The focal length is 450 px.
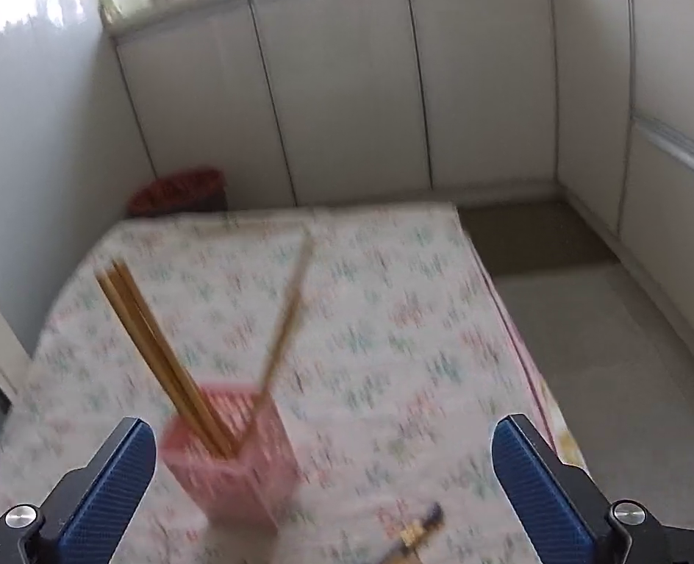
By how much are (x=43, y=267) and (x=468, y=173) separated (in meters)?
1.10

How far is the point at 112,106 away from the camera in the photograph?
981 millimetres

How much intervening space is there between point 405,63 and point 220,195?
577 mm

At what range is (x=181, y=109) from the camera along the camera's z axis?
1.11 m

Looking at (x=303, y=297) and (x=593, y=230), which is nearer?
(x=303, y=297)

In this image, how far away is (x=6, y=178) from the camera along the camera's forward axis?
1.972 ft

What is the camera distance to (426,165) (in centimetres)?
123.3

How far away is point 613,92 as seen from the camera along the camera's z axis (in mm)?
813

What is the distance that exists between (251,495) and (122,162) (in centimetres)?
101.4

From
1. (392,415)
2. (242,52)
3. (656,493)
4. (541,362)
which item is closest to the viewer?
(392,415)

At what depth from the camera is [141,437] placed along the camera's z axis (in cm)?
9.7

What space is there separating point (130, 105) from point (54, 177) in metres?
0.43

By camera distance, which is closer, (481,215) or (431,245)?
(431,245)

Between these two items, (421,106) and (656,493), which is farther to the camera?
(421,106)

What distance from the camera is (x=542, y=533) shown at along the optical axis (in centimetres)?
7.8

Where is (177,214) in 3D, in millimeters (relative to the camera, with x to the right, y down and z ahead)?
(-384, -156, 974)

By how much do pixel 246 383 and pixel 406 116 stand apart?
0.92 meters

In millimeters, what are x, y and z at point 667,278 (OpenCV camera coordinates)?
(653, -13, 752)

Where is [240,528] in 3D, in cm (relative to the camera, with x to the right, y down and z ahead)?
(-8.4, 19.7, 31.8)

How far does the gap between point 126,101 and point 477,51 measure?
944 millimetres

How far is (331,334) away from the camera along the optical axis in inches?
19.66

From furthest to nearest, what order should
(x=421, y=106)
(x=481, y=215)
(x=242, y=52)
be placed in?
(x=481, y=215) → (x=421, y=106) → (x=242, y=52)

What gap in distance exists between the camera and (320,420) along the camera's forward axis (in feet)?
1.32
